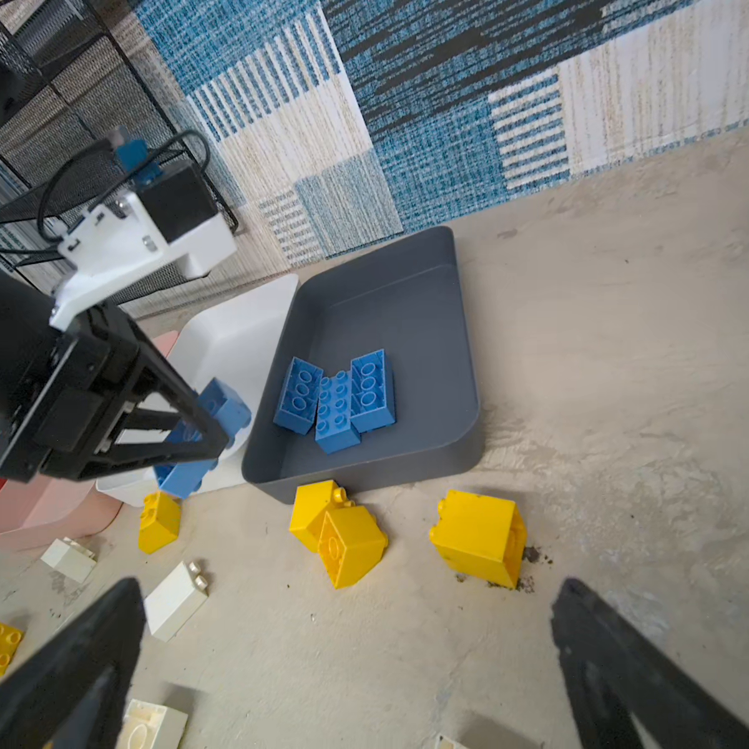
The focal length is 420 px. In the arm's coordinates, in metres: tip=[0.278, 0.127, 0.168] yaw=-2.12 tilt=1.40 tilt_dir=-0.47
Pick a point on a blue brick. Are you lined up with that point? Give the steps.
Blue brick: pixel (371, 407)
Where the gripper would land if it went straight down: below the picture
Error right in the picture ~ -0.035 m
Error up in the picture ~ 0.199 m
Picture right, in the arm's axes = (cos(yaw), sin(yaw)) = (cos(-2.12), sin(-2.12)) = (-0.522, -0.853)
Picture up, in the arm's axes = (-sin(yaw), cos(yaw)) = (0.853, -0.522)
Move = error right * picture right + error up * picture up = -0.035 * (-0.522, -0.853) + 0.199 * (0.853, -0.522) = (0.188, -0.074) m
Goal = tip + move = (0.278, 0.127) + (0.188, -0.074) = (0.466, 0.053) m
Length of the move = sqrt(0.188**2 + (-0.074)**2) = 0.202 m
Lined up (within 0.02 m)? 0.202 >= 0.02, so no
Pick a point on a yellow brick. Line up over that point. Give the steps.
Yellow brick: pixel (479, 534)
Where the gripper would land if it went straight down: below the picture
Error right in the picture ~ 0.020 m
Error up in the picture ~ 0.080 m
Picture right, in the arm's axes = (cos(yaw), sin(yaw)) = (cos(-2.12), sin(-2.12)) = (-0.522, -0.853)
Picture up, in the arm's axes = (-sin(yaw), cos(yaw)) = (0.853, -0.522)
Move = error right * picture right + error up * picture up = 0.020 * (-0.522, -0.853) + 0.080 * (0.853, -0.522) = (0.058, -0.059) m
Goal = tip + move = (0.278, 0.127) + (0.058, -0.059) = (0.336, 0.068) m
Length of the move = sqrt(0.058**2 + (-0.059)**2) = 0.083 m
Already lined up (within 0.02 m)? 0.083 >= 0.02, so no
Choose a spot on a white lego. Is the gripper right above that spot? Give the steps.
White lego: pixel (67, 557)
Where the gripper would land if it went straight down: below the picture
Error right in the picture ~ -0.335 m
Error up in the picture ~ 0.163 m
Picture right, in the arm's axes = (cos(yaw), sin(yaw)) = (cos(-2.12), sin(-2.12)) = (-0.522, -0.853)
Picture up, in the arm's axes = (-sin(yaw), cos(yaw)) = (0.853, -0.522)
Move = error right * picture right + error up * picture up = -0.335 * (-0.522, -0.853) + 0.163 * (0.853, -0.522) = (0.314, 0.201) m
Goal = tip + move = (0.278, 0.127) + (0.314, 0.201) = (0.592, 0.328) m
Length of the move = sqrt(0.314**2 + 0.201**2) = 0.373 m
Lined up (within 0.02 m)? 0.373 >= 0.02, so no
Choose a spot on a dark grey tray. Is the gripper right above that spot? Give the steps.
Dark grey tray: pixel (384, 300)
Where the gripper would land if it went straight down: below the picture
Error right in the picture ~ -0.017 m
Error up in the picture ~ 0.372 m
Picture right, in the arm's axes = (cos(yaw), sin(yaw)) = (cos(-2.12), sin(-2.12)) = (-0.522, -0.853)
Picture up, in the arm's axes = (-sin(yaw), cos(yaw)) = (0.853, -0.522)
Move = error right * picture right + error up * picture up = -0.017 * (-0.522, -0.853) + 0.372 * (0.853, -0.522) = (0.326, -0.180) m
Goal = tip + move = (0.278, 0.127) + (0.326, -0.180) = (0.604, -0.053) m
Length of the move = sqrt(0.326**2 + (-0.180)**2) = 0.372 m
Lined up (within 0.02 m)? 0.372 >= 0.02, so no
